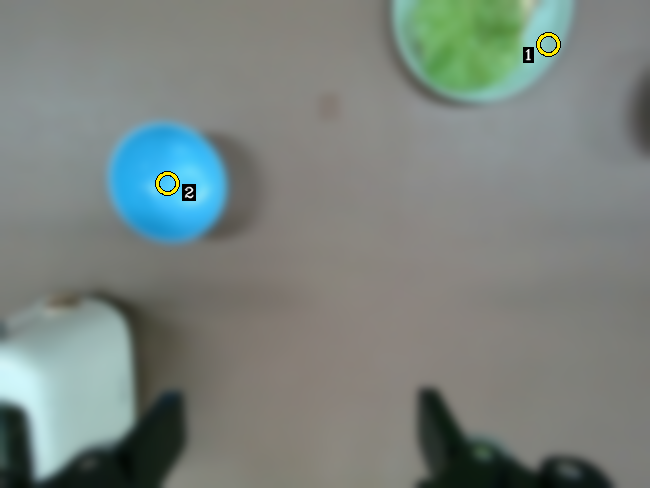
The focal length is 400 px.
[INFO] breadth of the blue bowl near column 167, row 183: 14 cm
